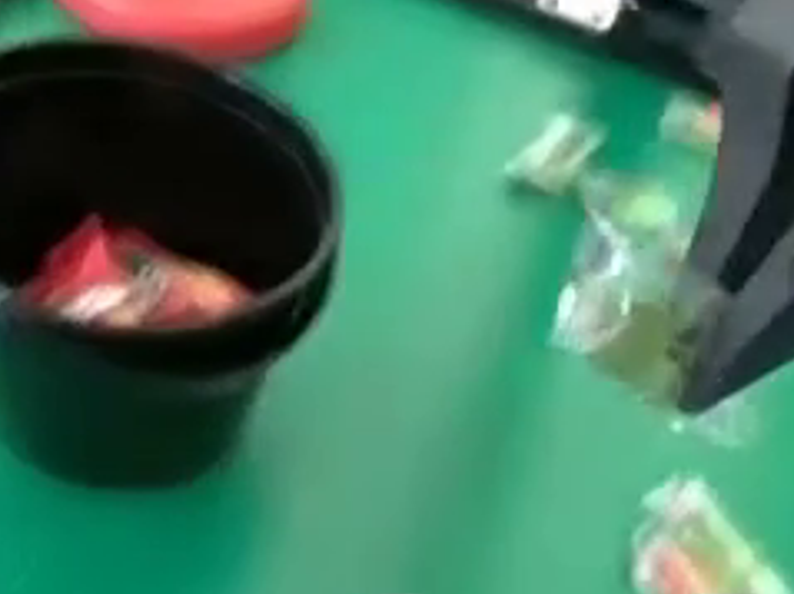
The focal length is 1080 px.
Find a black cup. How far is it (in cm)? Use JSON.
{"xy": [78, 131], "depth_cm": 41.7}
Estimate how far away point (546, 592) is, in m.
0.447
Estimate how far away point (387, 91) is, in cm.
62.1
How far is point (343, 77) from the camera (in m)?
0.616
